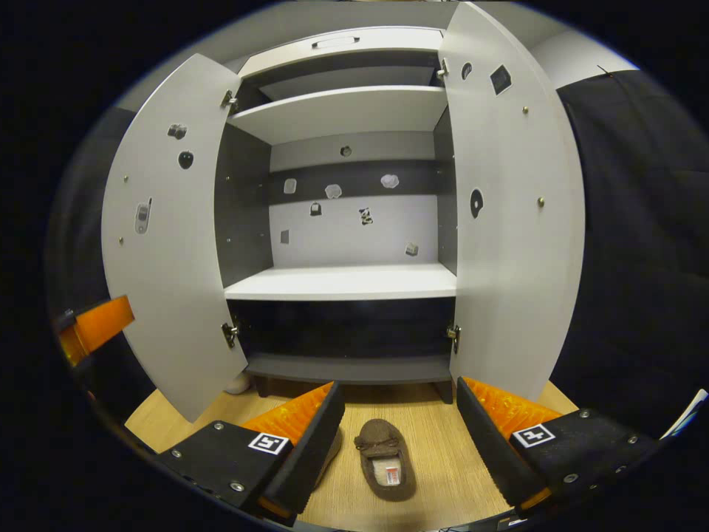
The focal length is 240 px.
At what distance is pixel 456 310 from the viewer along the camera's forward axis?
0.396 meters

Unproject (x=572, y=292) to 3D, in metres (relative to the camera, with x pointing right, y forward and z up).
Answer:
(0.158, 0.118, -0.021)

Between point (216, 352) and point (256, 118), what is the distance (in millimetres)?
626

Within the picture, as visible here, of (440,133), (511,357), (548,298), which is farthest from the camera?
(440,133)

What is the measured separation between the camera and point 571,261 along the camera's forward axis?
11.6 centimetres

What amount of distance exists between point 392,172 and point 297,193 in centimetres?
29.9

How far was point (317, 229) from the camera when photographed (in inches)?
27.93

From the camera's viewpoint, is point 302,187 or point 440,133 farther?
point 302,187

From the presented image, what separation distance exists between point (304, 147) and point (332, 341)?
0.674 meters

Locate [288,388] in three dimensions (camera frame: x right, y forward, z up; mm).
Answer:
(-216, 608, -411)

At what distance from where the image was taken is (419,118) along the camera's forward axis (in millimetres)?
503

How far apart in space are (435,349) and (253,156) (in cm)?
79.2

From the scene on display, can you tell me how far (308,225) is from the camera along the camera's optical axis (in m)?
0.711

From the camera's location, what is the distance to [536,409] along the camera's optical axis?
0.241 feet

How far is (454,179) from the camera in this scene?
44.3 cm

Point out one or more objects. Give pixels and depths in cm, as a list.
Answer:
- light wood floor (437,443): 36.6 cm

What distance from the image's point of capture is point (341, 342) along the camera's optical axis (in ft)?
2.049

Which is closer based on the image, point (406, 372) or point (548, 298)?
point (548, 298)
